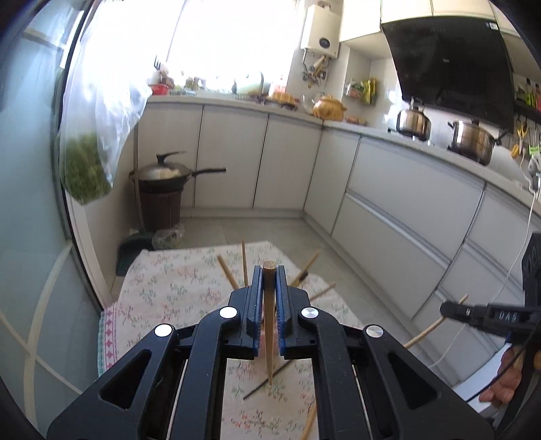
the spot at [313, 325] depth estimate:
0.071 m
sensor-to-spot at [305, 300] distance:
0.090 m
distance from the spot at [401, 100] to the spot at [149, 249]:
1.939 m
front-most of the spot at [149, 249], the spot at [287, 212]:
the spot at [149, 249]
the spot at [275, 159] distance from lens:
1.327 m
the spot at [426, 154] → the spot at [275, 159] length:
0.920 m
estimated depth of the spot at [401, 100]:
1.181 m
